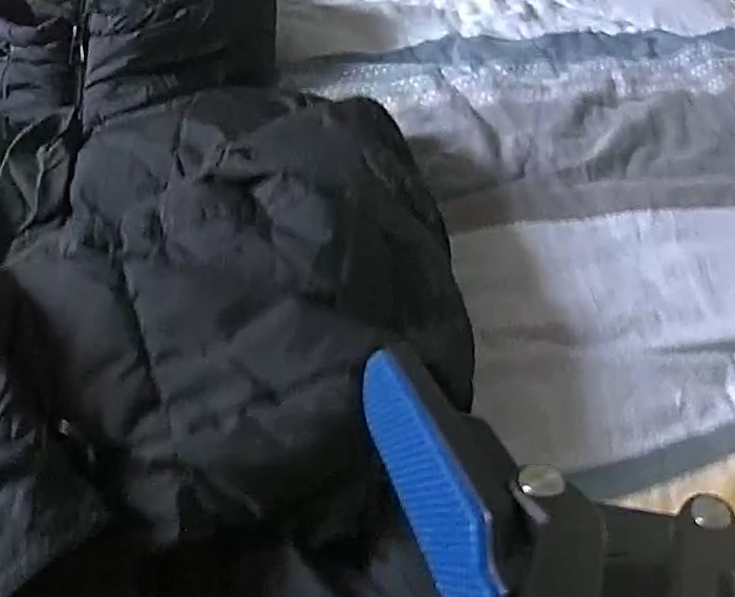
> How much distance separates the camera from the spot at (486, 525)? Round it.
8 centimeters
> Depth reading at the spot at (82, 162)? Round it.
41 centimeters
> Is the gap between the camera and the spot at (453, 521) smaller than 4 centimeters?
No
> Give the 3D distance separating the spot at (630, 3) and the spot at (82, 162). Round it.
65 centimeters
